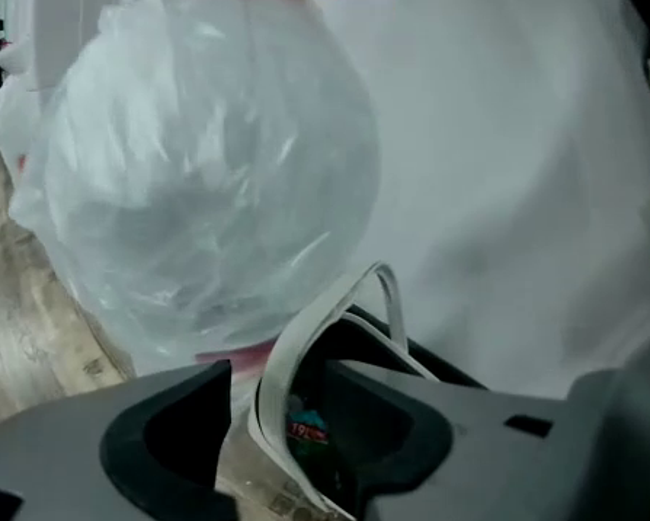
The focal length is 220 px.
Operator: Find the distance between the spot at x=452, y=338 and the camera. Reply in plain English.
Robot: Seen from the camera, the spot at x=452, y=338 lies at a depth of 12.2 in.
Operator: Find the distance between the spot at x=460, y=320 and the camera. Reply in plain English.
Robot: Seen from the camera, the spot at x=460, y=320 lies at a depth of 12.0 in.
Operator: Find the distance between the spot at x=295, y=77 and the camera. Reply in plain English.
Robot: Seen from the camera, the spot at x=295, y=77 lies at a depth of 9.6 in.
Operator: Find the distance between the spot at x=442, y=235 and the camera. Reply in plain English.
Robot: Seen from the camera, the spot at x=442, y=235 lies at a depth of 11.3 in.
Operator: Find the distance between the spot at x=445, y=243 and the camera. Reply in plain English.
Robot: Seen from the camera, the spot at x=445, y=243 lies at a depth of 11.4 in.
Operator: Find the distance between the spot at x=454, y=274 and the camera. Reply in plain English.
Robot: Seen from the camera, the spot at x=454, y=274 lies at a depth of 11.7 in.
